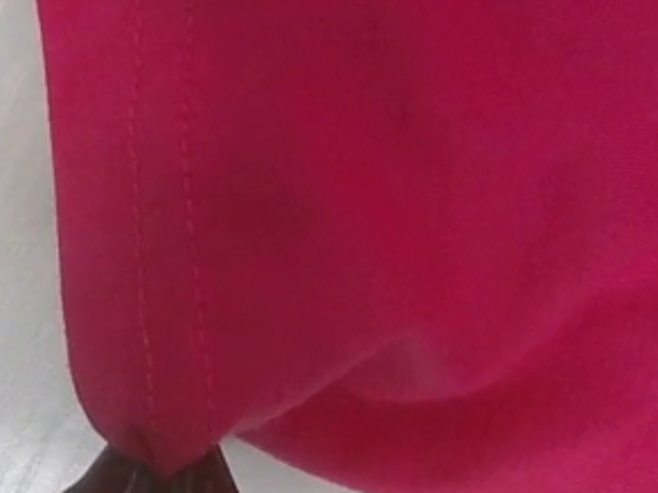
**Question:** How far is pixel (359, 386) from where the picture was taken? (in centimetres) Return JSON.
**Answer:** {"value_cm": 14.5}

**Question:** Give the 3D distance separating pixel (359, 386) and pixel (19, 381). (in centimetres) Return JSON.
**Answer:** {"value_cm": 6.2}

**Question:** At what distance from the camera does pixel (436, 275) appear? (in centimetres) Return JSON.
**Answer:** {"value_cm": 13.9}

**Question:** Depth estimate for pixel (557, 176), please. (in centimetres) Return JSON.
**Answer:** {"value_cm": 13.9}

**Question:** Camera distance of pixel (647, 372)? (in centimetres) Return JSON.
**Answer:** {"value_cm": 14.6}

